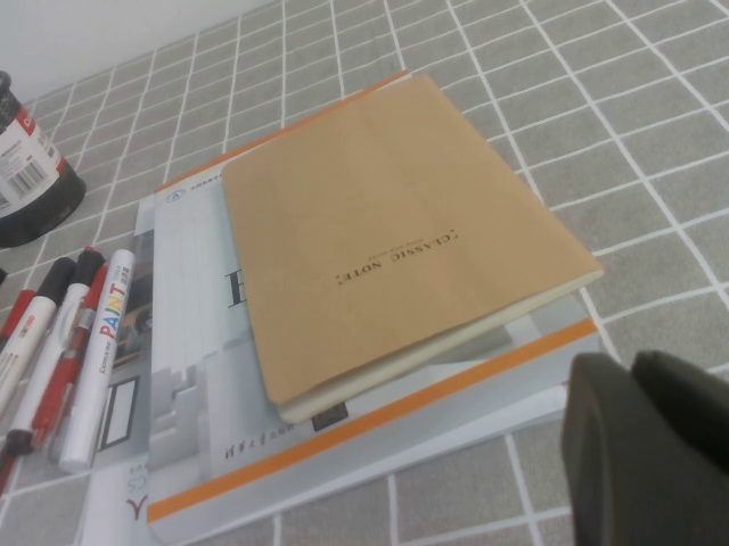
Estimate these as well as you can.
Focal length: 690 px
How far is the point at (277, 146) from where the picture was taken, in cm? A rough figure will do.
Answer: 44
The books at (388, 239) or the point at (546, 109): which one is farther away from the camera?
Answer: point at (546, 109)
From the camera's point of view, is the point at (160, 134) more than 91 cm away? Reply YES or NO.
Answer: NO.
From where the camera sits, does the point at (457, 435) lie nearer than the point at (123, 172)? Reply YES or NO.
Answer: YES.
